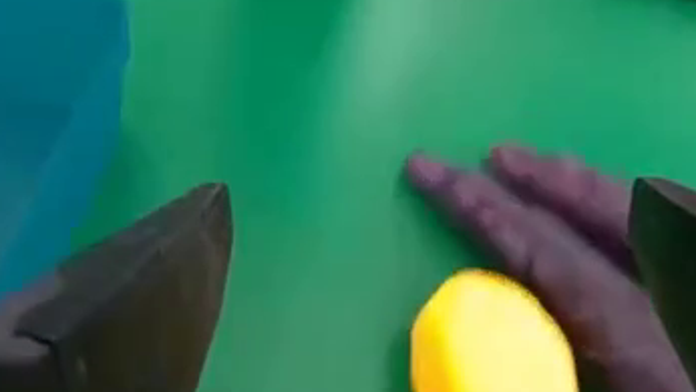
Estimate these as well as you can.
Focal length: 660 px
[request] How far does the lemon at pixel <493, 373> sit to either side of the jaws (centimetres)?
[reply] Estimate: 3.1 centimetres to the right.
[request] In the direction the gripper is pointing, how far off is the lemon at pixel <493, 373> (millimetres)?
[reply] Roughly 65 millimetres ahead of the tips.
